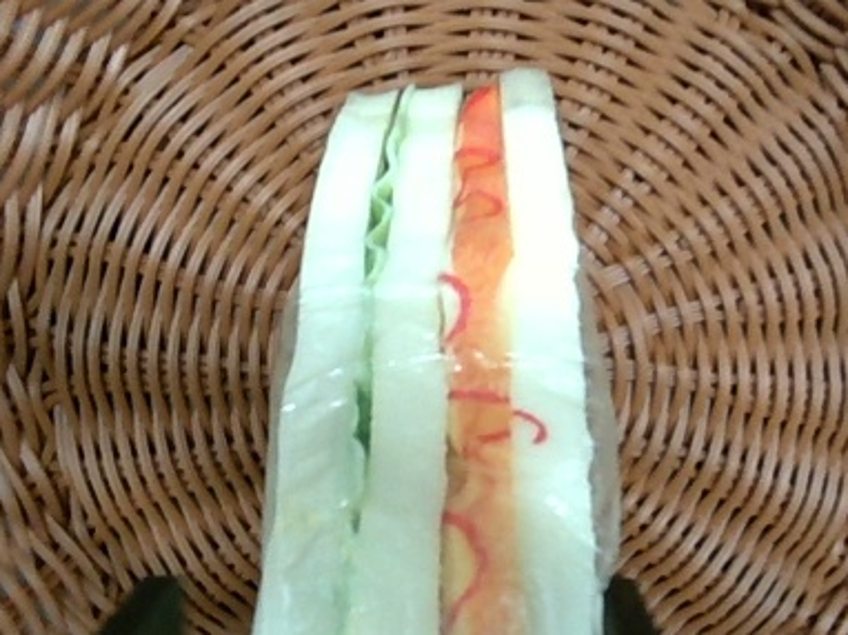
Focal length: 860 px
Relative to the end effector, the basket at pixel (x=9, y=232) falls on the left.
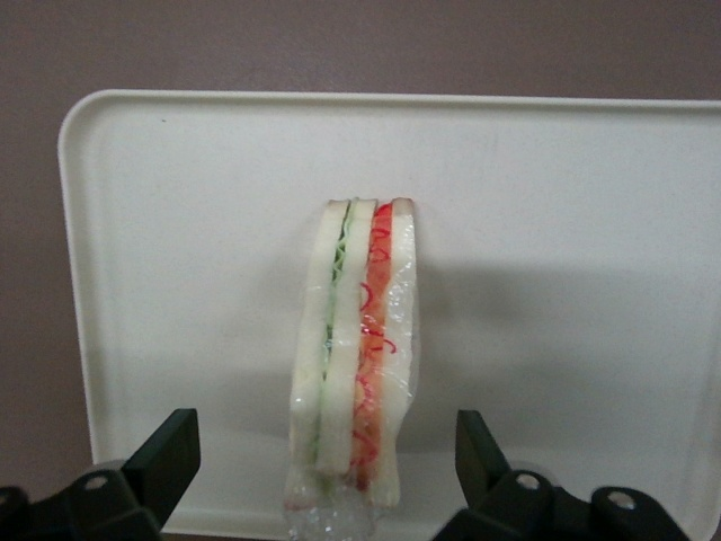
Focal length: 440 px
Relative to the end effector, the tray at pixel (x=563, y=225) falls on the right.
